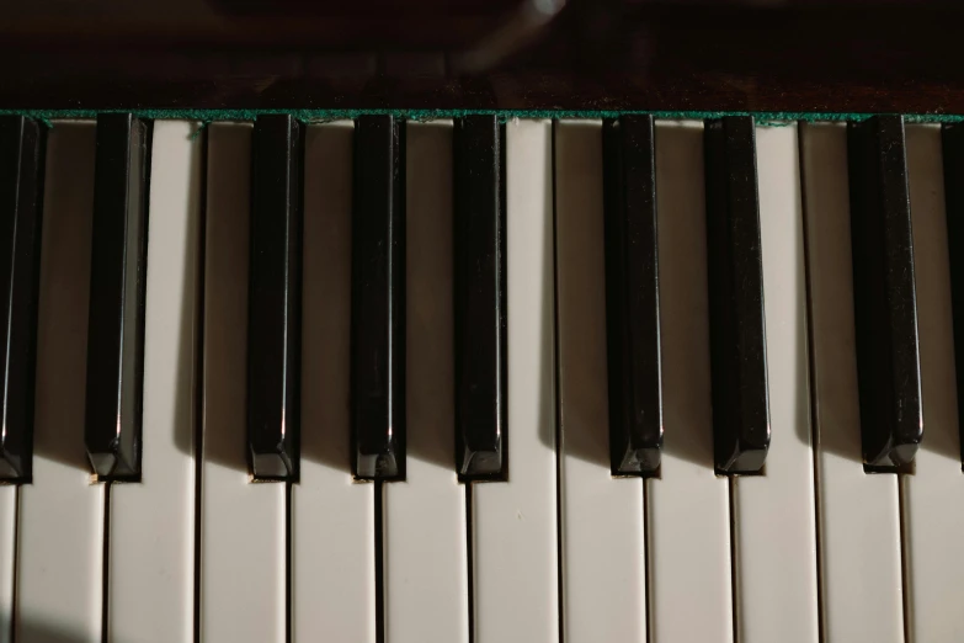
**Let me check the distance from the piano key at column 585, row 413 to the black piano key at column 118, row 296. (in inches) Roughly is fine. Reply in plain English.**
I get 5in.

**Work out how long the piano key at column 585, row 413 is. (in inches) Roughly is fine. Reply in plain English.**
Around 5in, longest side.

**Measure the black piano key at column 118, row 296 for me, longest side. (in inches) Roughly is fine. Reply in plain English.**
Around 4in long.

